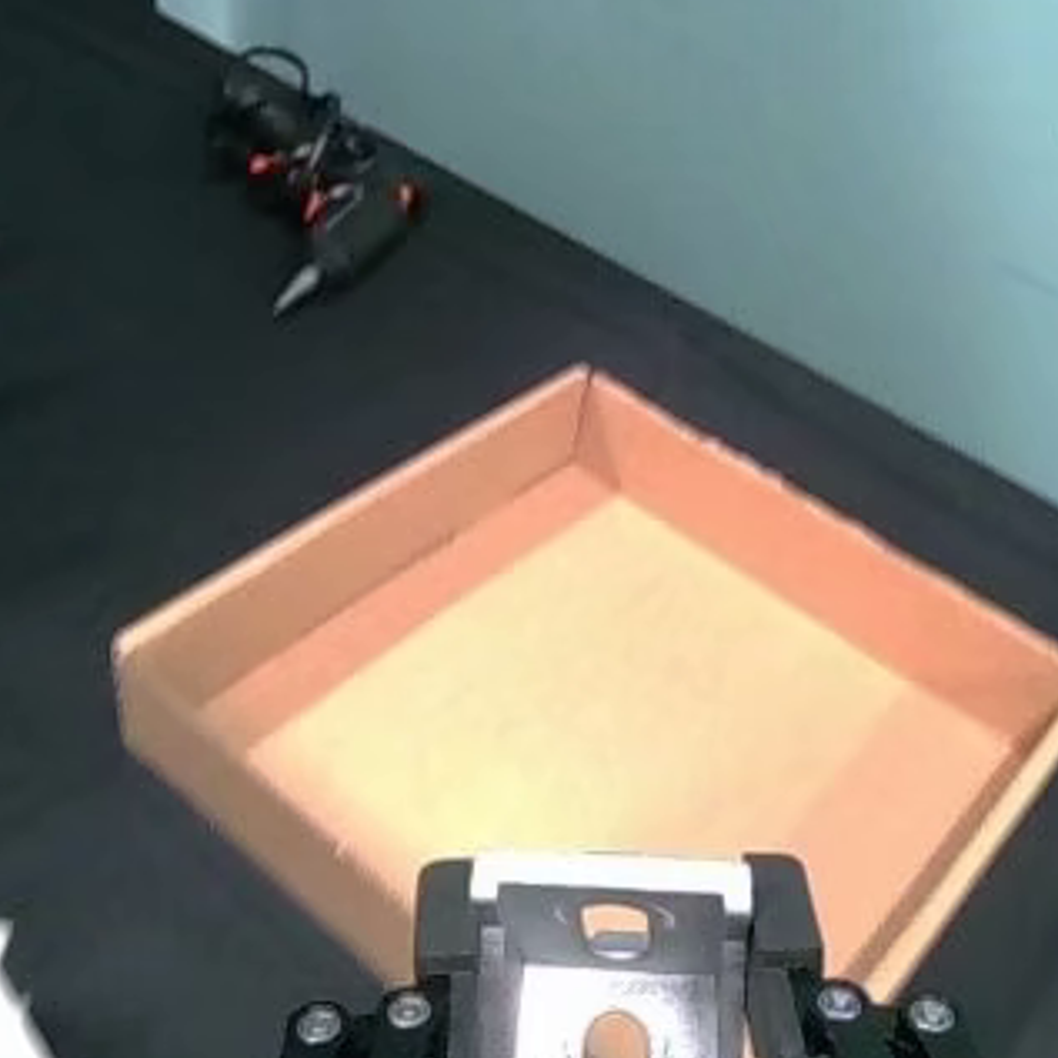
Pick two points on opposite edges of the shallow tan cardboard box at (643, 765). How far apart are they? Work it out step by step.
True span ≈ 20.2 cm
Edges: (275, 545), (934, 940)
Apparent span = sqrt((934 - 275)^2 + (940 - 545)^2) = 768 px
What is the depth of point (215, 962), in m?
0.32
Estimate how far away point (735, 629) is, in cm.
43.3
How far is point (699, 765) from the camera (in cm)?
38.7
